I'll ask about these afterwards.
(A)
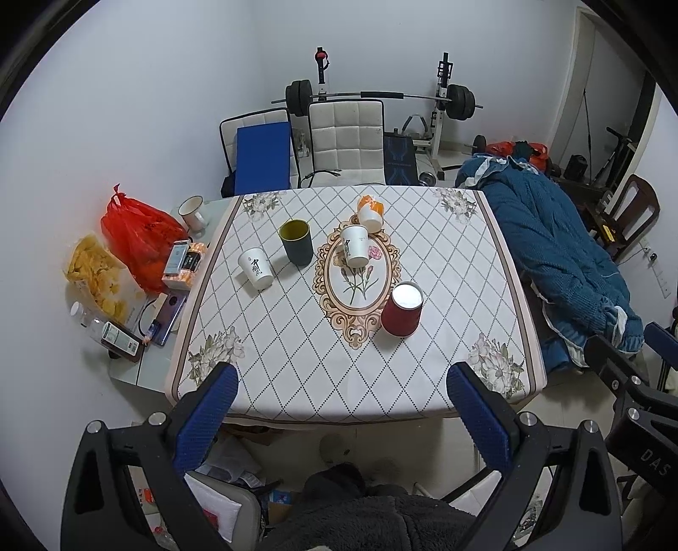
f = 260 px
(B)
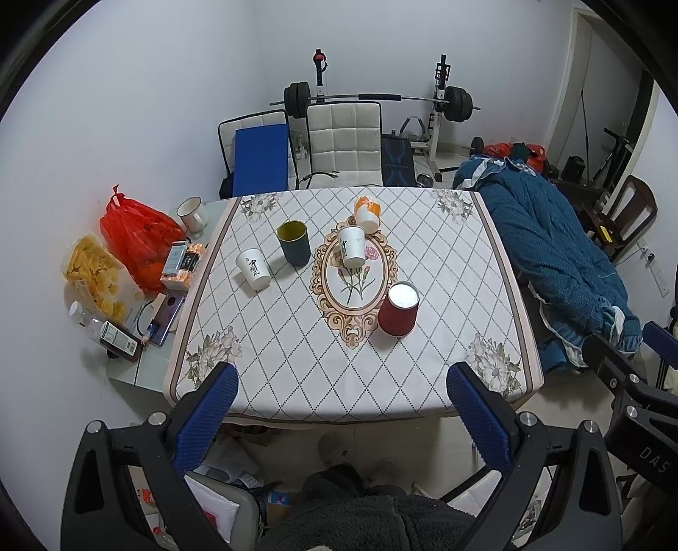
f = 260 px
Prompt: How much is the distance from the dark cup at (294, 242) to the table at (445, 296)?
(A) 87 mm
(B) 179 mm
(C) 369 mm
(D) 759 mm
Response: C

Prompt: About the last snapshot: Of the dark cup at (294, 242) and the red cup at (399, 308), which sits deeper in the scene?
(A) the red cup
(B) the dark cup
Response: B

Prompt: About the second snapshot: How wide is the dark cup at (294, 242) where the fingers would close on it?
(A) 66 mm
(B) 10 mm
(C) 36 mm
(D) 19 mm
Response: A

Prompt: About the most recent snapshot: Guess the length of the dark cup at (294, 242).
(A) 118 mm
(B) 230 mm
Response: A

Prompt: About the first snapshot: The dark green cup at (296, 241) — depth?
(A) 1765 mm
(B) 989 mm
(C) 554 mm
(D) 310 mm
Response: C

